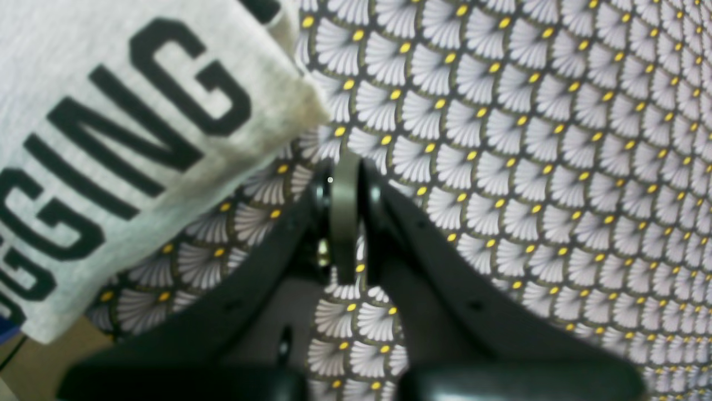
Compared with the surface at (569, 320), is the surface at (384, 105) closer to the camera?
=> yes
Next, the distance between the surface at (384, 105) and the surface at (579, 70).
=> 5.0 in
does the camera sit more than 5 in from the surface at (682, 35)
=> yes
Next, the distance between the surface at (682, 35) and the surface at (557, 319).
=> Straight line: 8.0 in.
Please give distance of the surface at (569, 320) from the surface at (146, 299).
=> About 11.0 in apart.
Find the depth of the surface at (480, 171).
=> About 7.5 in.
